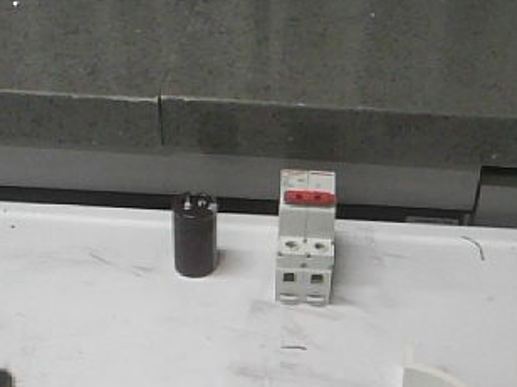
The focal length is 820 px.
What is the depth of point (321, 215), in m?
0.511
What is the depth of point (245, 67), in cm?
60.2
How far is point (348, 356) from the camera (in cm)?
49.9
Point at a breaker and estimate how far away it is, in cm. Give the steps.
Pixel: (302, 262)
Endpoints: (302, 300), (310, 171)
Apparent span = √((310 − 302)² + (300 − 171)²) = 129 px
Actual span ≈ 8.3 cm
Depth = focal length × actual span / apparent span = 820 × 8.3 / 129 = 52.8 cm
